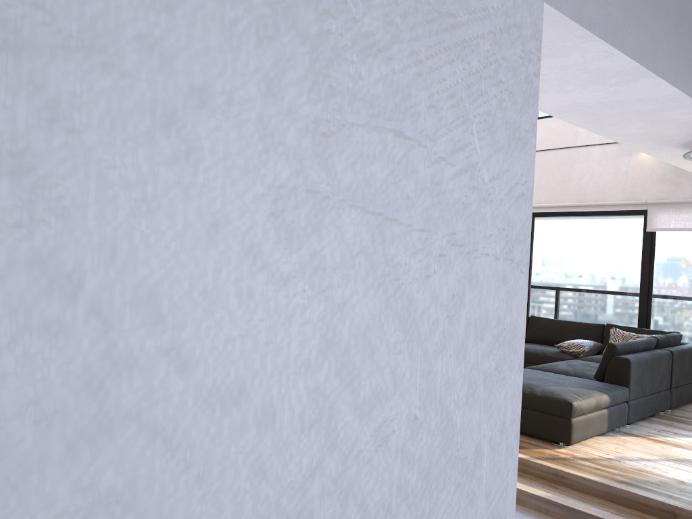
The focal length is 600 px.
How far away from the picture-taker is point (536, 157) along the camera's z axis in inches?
319

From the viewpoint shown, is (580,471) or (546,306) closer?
(580,471)

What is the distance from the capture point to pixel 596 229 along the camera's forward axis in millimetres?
7548

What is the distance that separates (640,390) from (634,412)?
0.22 meters

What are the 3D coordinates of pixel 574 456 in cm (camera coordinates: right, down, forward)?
(159, 131, 417)

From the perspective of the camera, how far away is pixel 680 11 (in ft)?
7.93

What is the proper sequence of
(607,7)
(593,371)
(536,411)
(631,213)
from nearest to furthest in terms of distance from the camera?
(607,7) < (536,411) < (593,371) < (631,213)

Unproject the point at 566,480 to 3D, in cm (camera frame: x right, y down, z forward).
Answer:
(141, 136, 384)

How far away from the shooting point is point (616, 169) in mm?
7301

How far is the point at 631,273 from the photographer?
7222mm

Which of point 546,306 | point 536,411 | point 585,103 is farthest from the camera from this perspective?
point 546,306

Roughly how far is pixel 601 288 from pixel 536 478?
164 inches

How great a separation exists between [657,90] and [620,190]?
5.22 meters

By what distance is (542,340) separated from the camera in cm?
735

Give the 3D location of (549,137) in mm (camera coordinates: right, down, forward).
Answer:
(2706, -1743, 7960)

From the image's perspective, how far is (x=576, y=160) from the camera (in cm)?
767

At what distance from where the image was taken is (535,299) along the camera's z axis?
814cm

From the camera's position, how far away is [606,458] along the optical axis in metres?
4.16

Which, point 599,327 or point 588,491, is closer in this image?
point 588,491

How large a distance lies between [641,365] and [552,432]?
132 cm

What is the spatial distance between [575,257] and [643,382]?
2820 millimetres

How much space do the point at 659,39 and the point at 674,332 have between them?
4.93 m

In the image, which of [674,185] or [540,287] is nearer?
[674,185]
